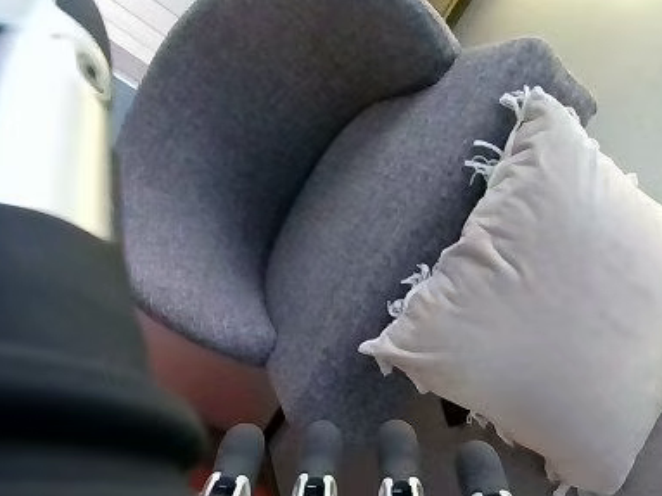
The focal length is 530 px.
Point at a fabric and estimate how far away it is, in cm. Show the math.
Position in the image: (564, 317)
Edge pixels: (483, 416), (633, 180)
Apparent size = sqrt((633 - 483)^2 + (416 - 180)^2) = 280 px
Real size ≈ 35.1 cm
Depth = focal length * real size / apparent size = 530 * 35.1 / 280 = 66.4 cm
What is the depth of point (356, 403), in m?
0.791
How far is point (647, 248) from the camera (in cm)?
66.1
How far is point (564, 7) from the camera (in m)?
1.388
